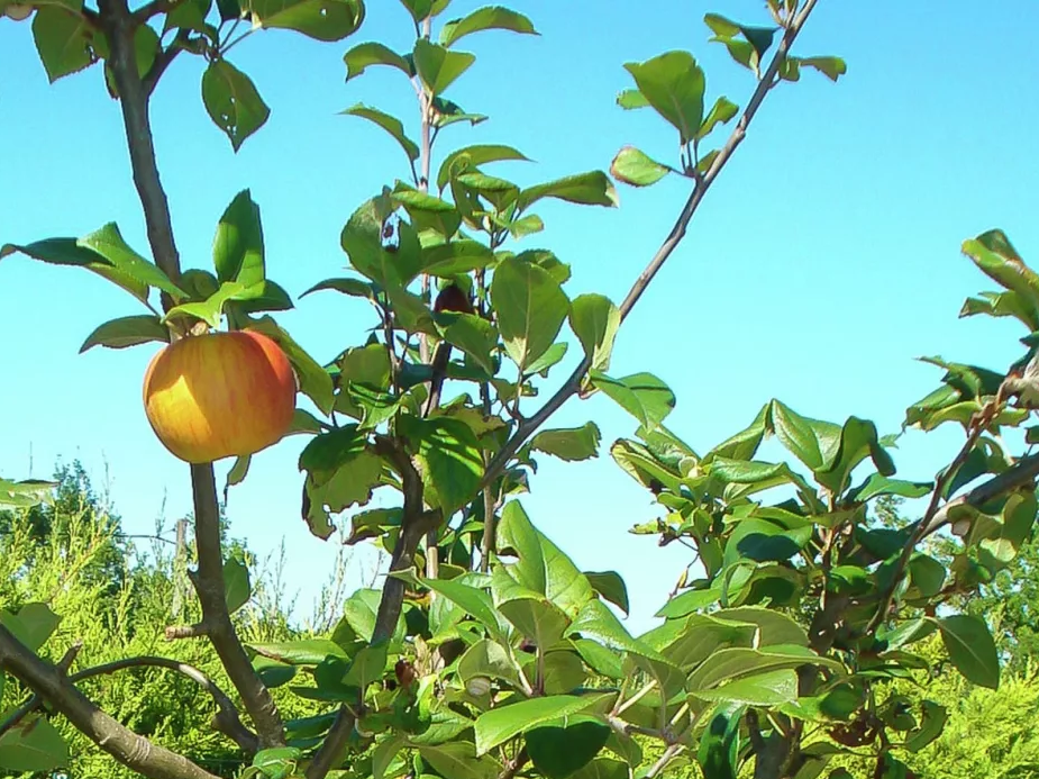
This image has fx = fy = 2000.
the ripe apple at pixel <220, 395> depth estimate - 0.964 m
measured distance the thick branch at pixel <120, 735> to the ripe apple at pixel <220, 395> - 0.184 m
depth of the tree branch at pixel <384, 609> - 1.120 m
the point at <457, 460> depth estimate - 1.051 m
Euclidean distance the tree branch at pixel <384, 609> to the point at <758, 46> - 0.428 m
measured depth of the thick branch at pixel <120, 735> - 1.016 m
